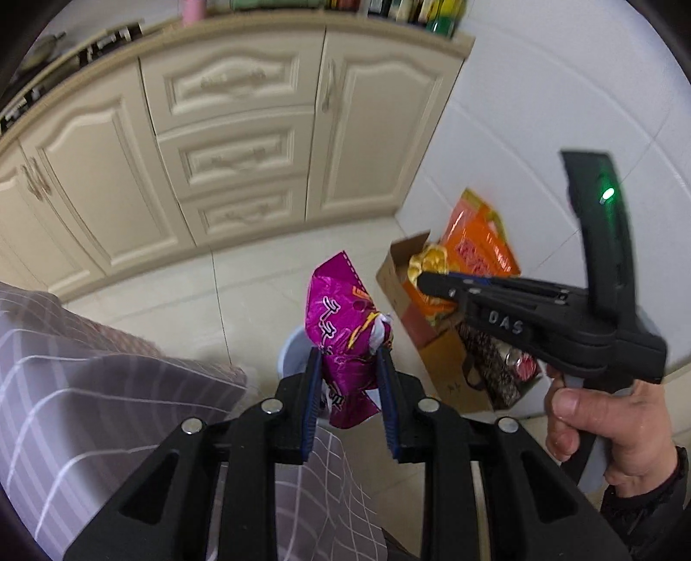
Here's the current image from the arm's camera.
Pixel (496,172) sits 583 mm from the camera.
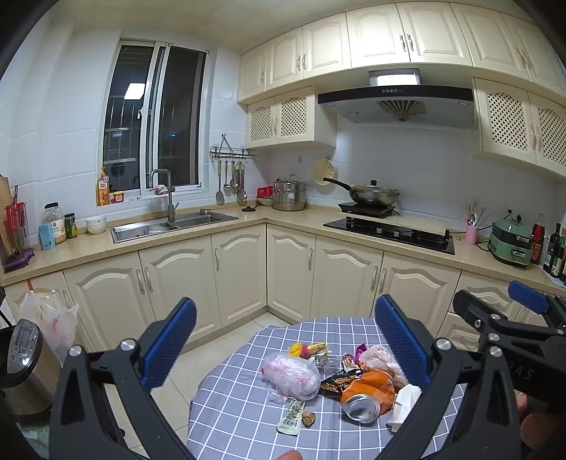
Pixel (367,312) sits 1090 mm from the camera.
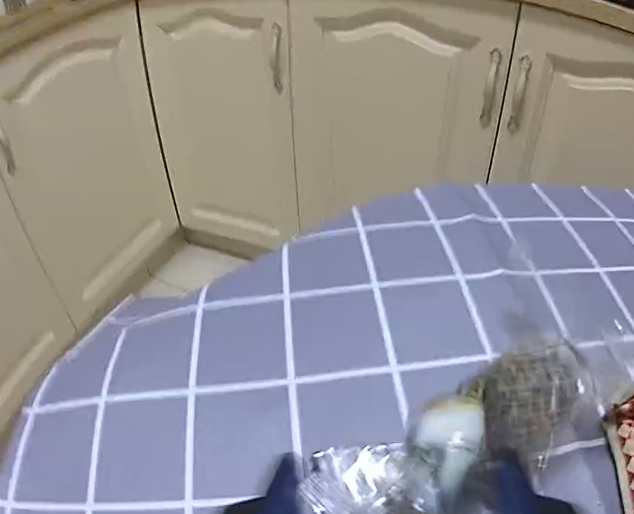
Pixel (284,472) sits 107 mm from the camera.
